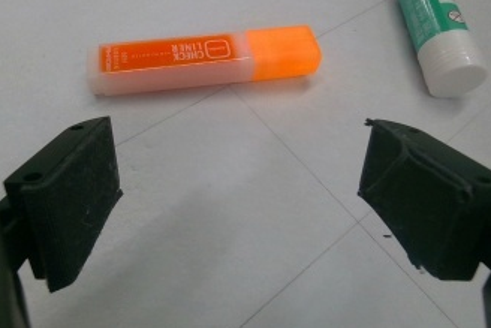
Would the orange highlighter go between two walls 0.05 m apart?

yes

Tell me the distance from the viewpoint to the orange highlighter.

0.156 m

What length does the orange highlighter have?

0.113 m

